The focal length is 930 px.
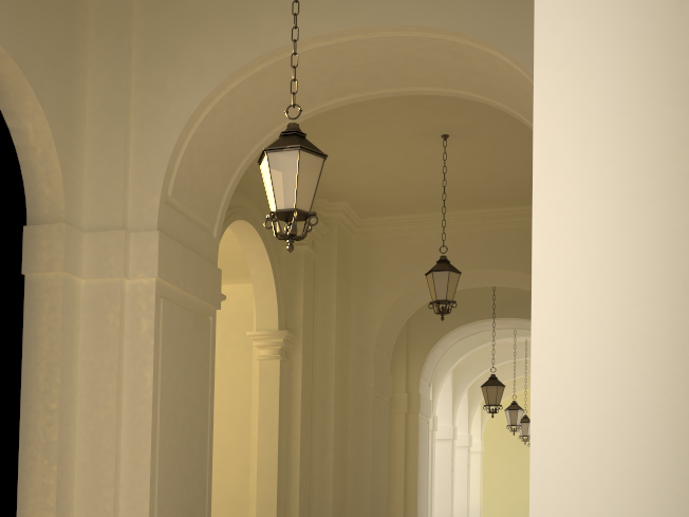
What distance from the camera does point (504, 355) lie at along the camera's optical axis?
29431 millimetres

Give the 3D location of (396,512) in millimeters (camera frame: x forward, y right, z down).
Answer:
(20019, 1190, 5563)

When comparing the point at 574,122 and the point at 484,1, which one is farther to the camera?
the point at 484,1

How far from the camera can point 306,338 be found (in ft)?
50.2

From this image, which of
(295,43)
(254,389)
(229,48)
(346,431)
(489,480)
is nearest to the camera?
(295,43)

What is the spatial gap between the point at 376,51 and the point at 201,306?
289 centimetres

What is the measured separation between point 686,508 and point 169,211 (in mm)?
6739

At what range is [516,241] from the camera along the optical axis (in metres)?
16.4

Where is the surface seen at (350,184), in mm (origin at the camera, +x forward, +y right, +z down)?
(15270, 83, -1133)

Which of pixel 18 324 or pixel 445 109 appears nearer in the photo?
pixel 18 324

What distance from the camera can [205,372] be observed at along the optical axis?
933 centimetres

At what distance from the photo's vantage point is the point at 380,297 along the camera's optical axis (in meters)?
16.7

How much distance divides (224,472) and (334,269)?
7.67 metres

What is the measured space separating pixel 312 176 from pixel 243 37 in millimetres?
2744

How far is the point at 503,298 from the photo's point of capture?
2072 centimetres

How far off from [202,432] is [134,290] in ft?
5.48

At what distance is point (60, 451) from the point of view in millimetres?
7879

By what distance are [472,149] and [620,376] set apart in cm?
1117

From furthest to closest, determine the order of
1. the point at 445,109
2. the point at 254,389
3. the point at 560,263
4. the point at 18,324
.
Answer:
the point at 254,389 → the point at 445,109 → the point at 18,324 → the point at 560,263

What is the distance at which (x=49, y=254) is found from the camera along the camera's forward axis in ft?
27.1

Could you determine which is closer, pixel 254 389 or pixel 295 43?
pixel 295 43

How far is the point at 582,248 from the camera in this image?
9.78 feet

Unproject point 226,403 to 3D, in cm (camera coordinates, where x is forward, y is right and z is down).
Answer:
(2181, -280, 340)
